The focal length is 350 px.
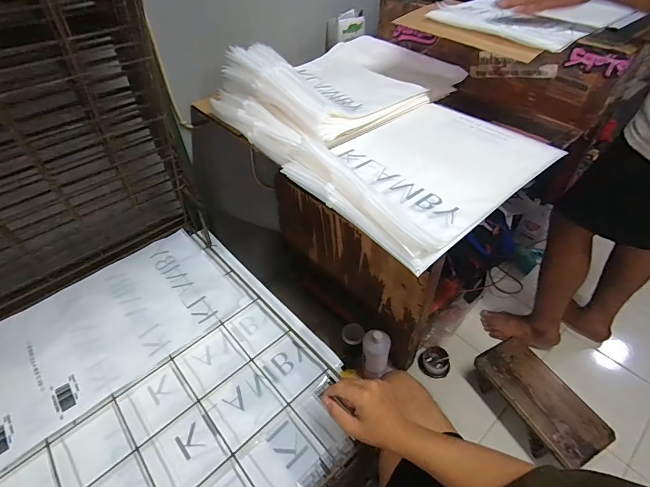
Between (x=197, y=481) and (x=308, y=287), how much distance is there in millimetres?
1031

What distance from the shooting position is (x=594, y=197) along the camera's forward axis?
1.052 metres

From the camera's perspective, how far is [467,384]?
3.772 feet

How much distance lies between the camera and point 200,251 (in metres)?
0.816

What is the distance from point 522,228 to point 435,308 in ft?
2.151

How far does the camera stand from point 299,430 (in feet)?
1.818

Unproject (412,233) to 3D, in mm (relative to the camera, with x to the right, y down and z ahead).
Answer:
(120, -14, 485)

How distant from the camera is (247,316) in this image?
0.700m

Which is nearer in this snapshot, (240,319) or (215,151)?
(240,319)

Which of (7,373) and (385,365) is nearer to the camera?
(7,373)

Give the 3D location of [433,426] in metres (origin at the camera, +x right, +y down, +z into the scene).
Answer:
(0.170, 0.288, 0.553)

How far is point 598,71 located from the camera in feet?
2.254

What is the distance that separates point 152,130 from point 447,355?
1.081m

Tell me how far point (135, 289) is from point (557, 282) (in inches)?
46.60

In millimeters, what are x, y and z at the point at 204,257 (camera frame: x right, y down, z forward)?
(-276, 31, 807)

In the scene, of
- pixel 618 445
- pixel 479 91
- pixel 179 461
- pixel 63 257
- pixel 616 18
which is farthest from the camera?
pixel 618 445

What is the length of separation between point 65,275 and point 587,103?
1.173 m

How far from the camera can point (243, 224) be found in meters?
1.465

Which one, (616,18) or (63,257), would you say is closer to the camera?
(616,18)

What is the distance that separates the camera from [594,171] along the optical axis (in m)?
0.993

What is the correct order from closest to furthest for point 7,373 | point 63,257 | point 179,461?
1. point 179,461
2. point 7,373
3. point 63,257

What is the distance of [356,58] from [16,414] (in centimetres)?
106.6

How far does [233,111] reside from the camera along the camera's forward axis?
0.757 meters
